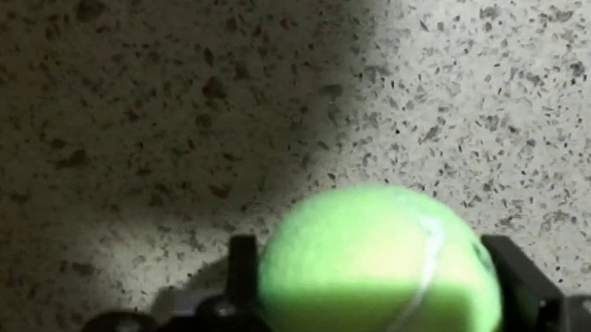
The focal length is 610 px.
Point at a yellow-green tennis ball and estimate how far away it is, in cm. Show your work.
Pixel: (380, 289)
Endpoints: (259, 291), (499, 293)
Apparent size = √((499 − 259)² + (293 − 291)²) = 240 px
Physical size ≈ 5.6 cm
Distance from the camera = focal length × physical size ÷ apparent size = 610 × 5.6 ÷ 240 = 14.2 cm
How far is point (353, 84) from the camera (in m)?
0.27
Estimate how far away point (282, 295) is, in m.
0.14
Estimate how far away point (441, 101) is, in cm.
27.1
